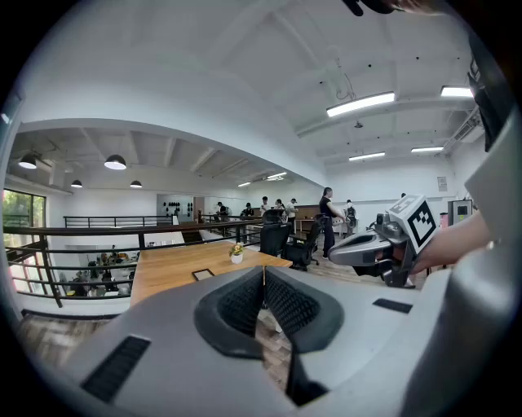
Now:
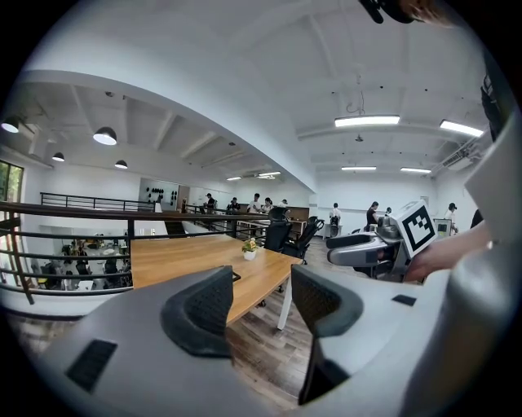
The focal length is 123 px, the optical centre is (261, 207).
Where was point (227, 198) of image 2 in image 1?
[241, 203]
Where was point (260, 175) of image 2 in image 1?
[269, 177]
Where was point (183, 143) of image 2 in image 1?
[191, 158]
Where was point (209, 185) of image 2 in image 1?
[222, 193]
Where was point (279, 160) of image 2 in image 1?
[280, 161]
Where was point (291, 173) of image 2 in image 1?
[295, 172]
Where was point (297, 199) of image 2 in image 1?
[311, 196]
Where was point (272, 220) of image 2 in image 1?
[266, 223]
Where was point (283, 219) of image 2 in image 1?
[278, 221]
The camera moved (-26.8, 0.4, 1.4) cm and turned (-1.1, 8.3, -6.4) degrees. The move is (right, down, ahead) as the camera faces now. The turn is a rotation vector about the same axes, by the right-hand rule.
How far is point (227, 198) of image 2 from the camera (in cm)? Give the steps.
Match in image 1: (241, 203)
Lens distortion: small
Corrected for the turn = (241, 203) rotated by (1.1, -8.3, 6.4) degrees = (223, 197)
Parallax in x = 223 - 227 = -4 px, too small to triangulate
Depth: about 574.4 cm
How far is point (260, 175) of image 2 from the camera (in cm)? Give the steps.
Match in image 1: (269, 177)
Lens distortion: small
Corrected for the turn = (269, 177) rotated by (1.1, -8.3, 6.4) degrees = (255, 175)
Parallax in x = 255 - 260 = -5 px, too small to triangulate
Depth: about 574.4 cm
